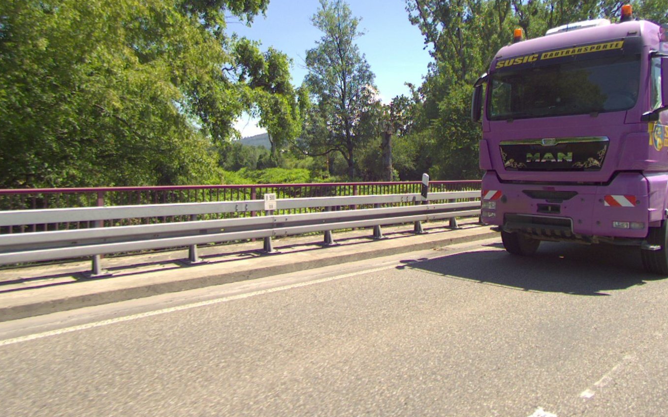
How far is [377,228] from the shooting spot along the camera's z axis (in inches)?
384

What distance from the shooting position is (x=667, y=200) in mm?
6952

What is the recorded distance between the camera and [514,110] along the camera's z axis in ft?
28.1

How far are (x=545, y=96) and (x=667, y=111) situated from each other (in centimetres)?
211

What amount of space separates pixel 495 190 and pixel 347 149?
2054 inches

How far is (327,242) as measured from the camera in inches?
342

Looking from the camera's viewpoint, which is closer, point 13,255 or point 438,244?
point 13,255

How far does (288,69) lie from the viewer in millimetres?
16973

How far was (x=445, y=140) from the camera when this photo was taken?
181 feet

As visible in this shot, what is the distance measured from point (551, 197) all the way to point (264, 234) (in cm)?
434

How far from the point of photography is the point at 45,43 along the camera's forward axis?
8357 mm

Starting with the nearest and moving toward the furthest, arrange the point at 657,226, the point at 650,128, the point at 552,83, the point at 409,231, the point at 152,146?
the point at 650,128
the point at 657,226
the point at 552,83
the point at 409,231
the point at 152,146

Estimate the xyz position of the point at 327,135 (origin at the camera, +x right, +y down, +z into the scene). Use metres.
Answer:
(-0.85, -8.15, 56.21)

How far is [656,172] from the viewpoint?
683 centimetres

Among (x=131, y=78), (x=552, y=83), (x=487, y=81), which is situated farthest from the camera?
(x=131, y=78)

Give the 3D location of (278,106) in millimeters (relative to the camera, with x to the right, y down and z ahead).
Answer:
(-1729, -3036, 14928)

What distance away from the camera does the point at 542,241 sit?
9.29 meters

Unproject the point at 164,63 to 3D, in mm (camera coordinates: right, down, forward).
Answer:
(-4536, -3727, 12568)

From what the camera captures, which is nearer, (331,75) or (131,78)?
(131,78)

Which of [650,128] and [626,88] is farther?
[626,88]

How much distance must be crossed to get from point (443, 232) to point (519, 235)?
1.83m

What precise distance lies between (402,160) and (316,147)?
15.1 m

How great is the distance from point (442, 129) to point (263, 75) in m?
39.6
